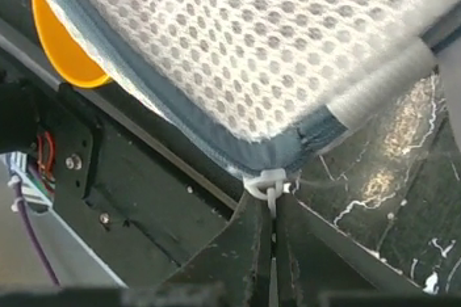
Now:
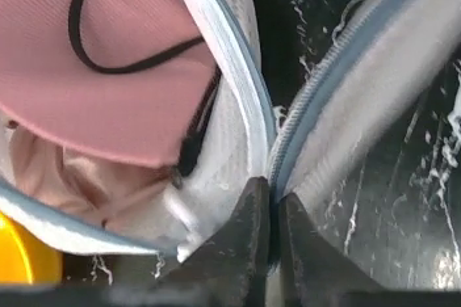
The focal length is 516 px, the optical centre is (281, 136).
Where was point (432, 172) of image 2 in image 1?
out of view
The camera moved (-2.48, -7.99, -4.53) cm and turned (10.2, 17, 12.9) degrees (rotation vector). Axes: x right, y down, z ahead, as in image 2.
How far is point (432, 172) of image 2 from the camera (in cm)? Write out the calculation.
In image 1: out of view, so can't triangulate
Depth ~ 27.5 cm
